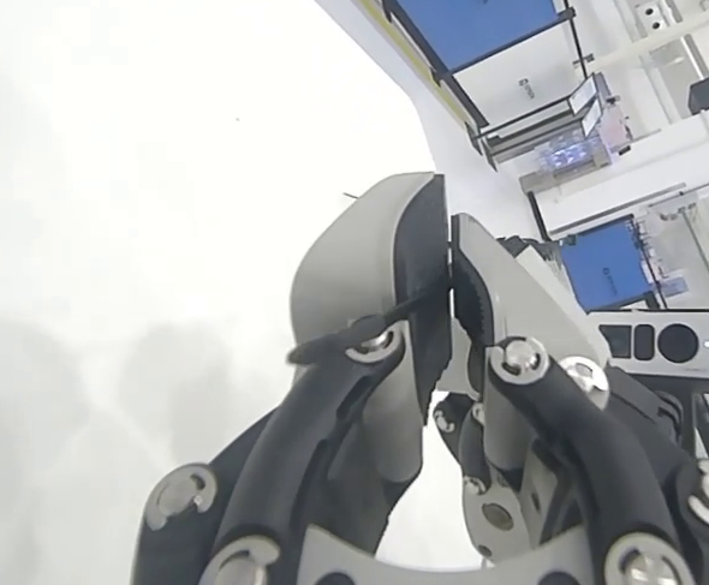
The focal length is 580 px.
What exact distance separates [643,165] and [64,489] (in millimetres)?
4202

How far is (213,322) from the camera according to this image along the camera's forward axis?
0.964ft

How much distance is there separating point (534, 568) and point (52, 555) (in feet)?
0.599

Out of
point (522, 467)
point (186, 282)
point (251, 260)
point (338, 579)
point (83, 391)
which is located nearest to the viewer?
point (338, 579)

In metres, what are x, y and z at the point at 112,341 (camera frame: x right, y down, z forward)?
(-0.095, 0.018, 0.242)

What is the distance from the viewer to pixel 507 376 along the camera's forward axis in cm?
9.0

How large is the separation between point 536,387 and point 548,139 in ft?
13.361

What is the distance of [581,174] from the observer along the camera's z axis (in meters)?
3.924

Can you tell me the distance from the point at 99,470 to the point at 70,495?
13 millimetres

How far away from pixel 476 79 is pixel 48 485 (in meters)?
3.508

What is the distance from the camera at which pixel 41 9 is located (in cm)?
25.4

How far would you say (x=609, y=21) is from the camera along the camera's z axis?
4.521m

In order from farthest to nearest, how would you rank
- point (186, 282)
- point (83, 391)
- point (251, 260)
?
point (251, 260) > point (186, 282) > point (83, 391)

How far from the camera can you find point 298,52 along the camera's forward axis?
0.471 m

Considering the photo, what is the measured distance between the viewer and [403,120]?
66.9 cm

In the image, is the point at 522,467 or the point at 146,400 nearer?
the point at 522,467

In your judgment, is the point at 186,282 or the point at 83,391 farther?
the point at 186,282

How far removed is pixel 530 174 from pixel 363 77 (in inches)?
154.97

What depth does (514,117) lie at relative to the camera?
3.680 metres

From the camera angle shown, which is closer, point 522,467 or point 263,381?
point 522,467

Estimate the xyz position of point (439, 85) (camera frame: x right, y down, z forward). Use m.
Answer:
(0.543, -1.331, 3.305)

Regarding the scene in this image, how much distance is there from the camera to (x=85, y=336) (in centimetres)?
23.4

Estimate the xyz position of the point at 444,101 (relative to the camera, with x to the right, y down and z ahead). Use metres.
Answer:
(0.570, -1.220, 3.287)
